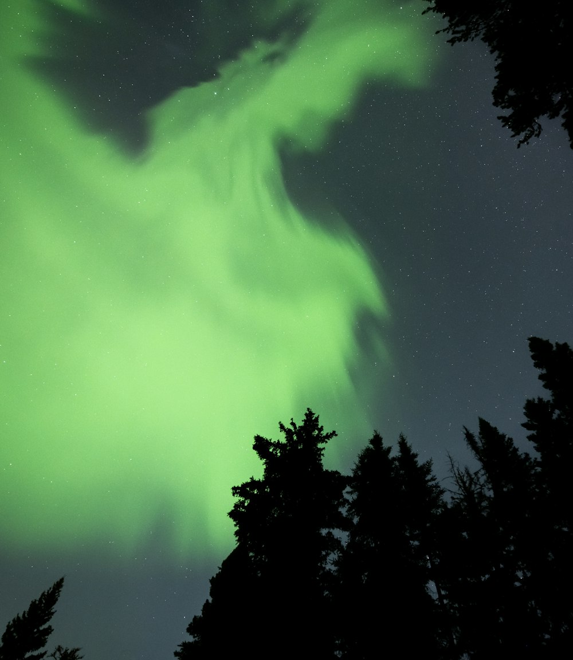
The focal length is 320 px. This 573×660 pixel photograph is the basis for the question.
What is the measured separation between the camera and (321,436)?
1277 cm

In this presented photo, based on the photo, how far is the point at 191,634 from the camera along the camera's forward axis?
1888 cm

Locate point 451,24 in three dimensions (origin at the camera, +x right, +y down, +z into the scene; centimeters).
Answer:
(395, -731, 753)

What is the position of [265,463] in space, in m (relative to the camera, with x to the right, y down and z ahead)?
(-0.78, 5.02, 11.82)

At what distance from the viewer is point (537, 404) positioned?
15.8m

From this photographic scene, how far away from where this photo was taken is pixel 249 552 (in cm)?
1062

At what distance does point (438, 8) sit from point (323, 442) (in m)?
13.4

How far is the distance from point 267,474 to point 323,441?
8.59 feet

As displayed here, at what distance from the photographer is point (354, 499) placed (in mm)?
14008

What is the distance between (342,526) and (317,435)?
3.20m

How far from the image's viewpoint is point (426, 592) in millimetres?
11062

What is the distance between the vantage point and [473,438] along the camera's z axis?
58.5 ft

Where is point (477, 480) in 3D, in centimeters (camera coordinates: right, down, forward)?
(817, 643, 1346)

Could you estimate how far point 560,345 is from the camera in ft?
48.9

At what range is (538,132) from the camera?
26.0 feet
